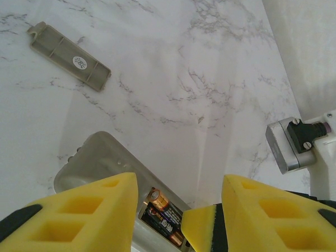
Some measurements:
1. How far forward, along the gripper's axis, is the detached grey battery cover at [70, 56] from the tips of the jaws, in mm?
~95 millimetres
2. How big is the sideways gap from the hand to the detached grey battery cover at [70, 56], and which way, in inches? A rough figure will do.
3 inches left
